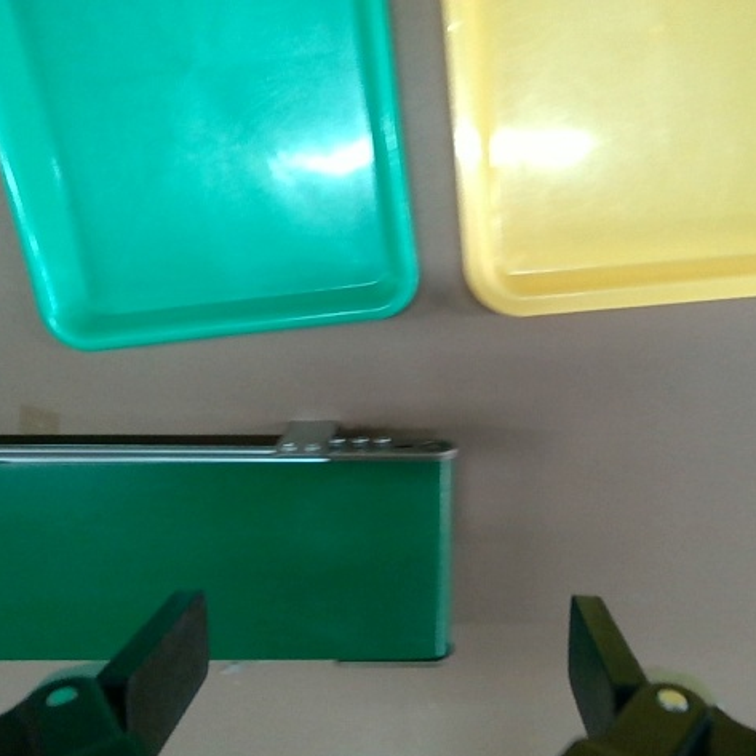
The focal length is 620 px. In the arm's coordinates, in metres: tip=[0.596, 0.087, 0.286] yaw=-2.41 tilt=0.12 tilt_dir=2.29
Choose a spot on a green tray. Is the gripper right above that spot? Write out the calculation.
Green tray: at (200, 159)
Going straight down, the gripper lands at: (415, 374)
Offset right in the image ≈ -0.138 m
Offset up in the image ≈ 0.148 m
Image right, in the arm's axes = (cos(yaw), sin(yaw)) = (cos(-2.41), sin(-2.41)) = (-0.744, -0.668)
Image up, in the arm's axes = (-sin(yaw), cos(yaw)) = (0.668, -0.744)
Move = offset right · image right + offset up · image up = -0.138 · (-0.744, -0.668) + 0.148 · (0.668, -0.744) = (0.202, -0.018) m
Target = tip + move = (0.596, 0.087) + (0.202, -0.018) = (0.798, 0.069) m
Length of the move = √(0.202² + (-0.018)²) = 0.203 m
Lined up (within 0.02 m)? 0.203 ≥ 0.02, so no
